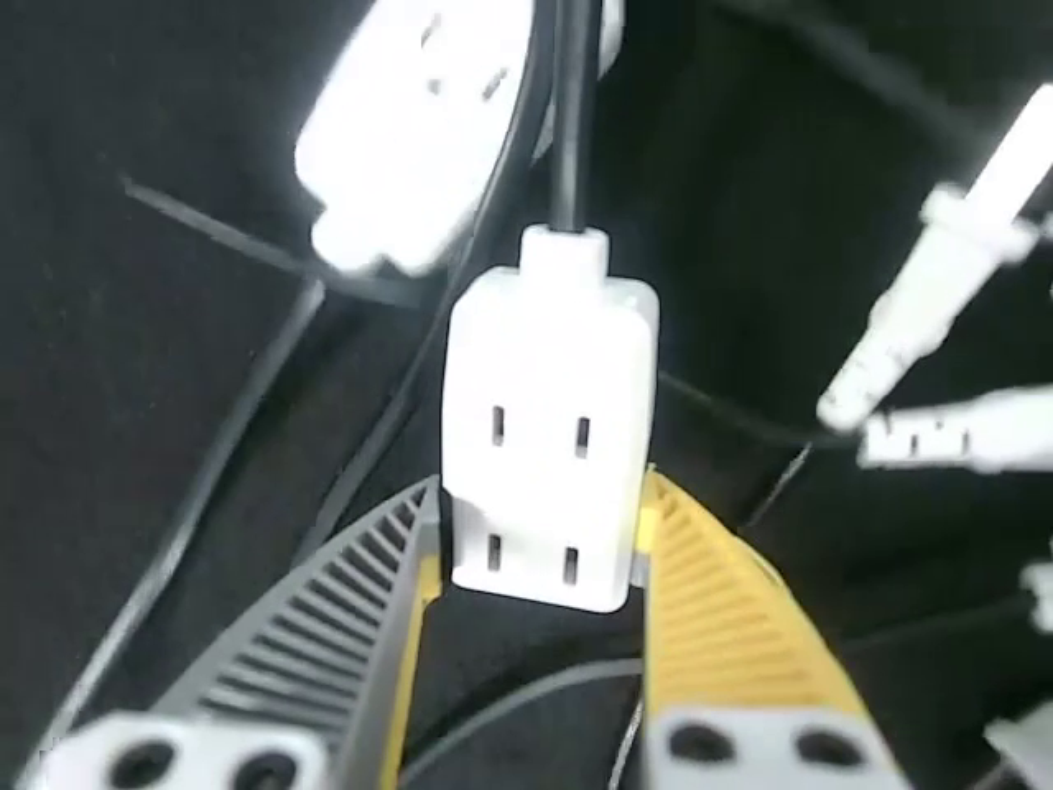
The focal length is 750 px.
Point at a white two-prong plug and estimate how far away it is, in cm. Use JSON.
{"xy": [553, 338], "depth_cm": 10.3}
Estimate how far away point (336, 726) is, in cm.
7.8
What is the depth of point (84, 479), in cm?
15.5
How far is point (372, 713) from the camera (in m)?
0.08
